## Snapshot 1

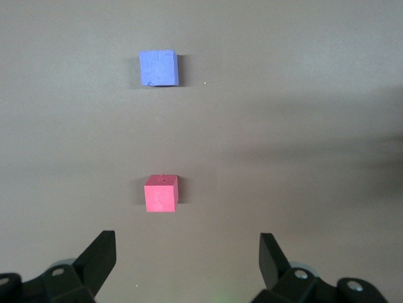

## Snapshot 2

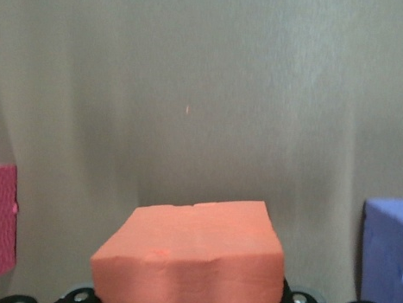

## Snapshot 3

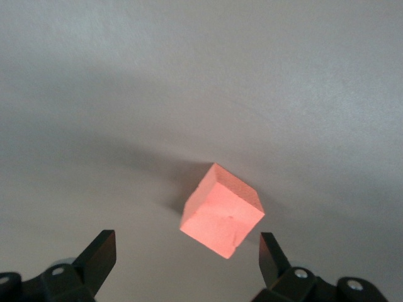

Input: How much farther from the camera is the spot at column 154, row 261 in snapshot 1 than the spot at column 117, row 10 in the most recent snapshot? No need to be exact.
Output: 14 in
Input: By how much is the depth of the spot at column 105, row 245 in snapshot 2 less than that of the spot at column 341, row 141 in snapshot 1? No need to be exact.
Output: 16 in
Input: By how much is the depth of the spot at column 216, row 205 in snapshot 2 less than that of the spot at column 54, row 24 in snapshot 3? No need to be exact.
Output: 3 in
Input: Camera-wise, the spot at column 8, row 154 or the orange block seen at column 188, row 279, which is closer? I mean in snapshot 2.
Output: The orange block seen at column 188, row 279
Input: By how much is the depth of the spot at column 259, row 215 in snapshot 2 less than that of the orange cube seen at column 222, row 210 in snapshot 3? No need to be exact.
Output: 3 in
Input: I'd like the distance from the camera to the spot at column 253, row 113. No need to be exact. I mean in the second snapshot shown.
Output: 7 in
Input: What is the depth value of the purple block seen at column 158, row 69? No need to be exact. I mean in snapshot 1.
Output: 17 in
